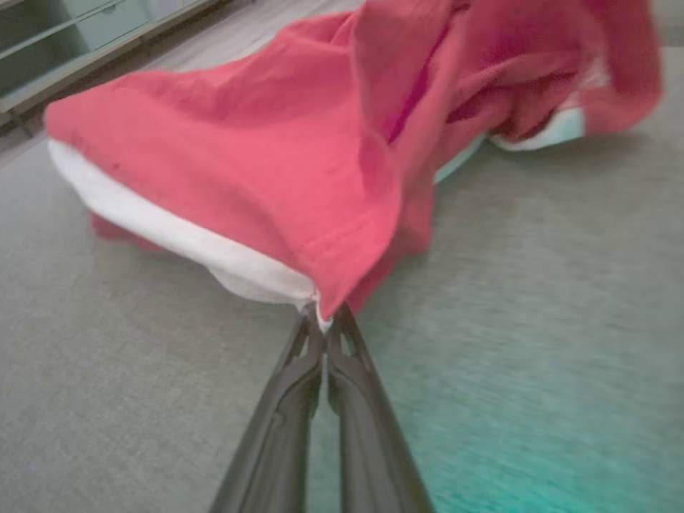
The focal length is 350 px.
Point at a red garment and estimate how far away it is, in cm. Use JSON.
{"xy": [287, 144], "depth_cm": 15.3}
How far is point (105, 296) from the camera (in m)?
0.166
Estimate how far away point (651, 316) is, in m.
0.097
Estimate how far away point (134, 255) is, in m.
0.179
